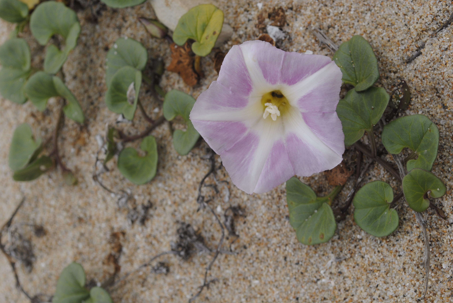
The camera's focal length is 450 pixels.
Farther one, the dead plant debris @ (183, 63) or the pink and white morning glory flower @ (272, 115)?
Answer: the dead plant debris
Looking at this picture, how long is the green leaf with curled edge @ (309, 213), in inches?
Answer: about 0.9 in
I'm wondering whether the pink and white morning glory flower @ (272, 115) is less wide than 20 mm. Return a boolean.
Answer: false
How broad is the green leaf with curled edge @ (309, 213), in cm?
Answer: about 1.4 cm
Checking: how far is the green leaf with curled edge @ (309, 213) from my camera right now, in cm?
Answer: about 14.7 cm
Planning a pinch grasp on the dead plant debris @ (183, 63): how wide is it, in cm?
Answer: about 1.1 cm
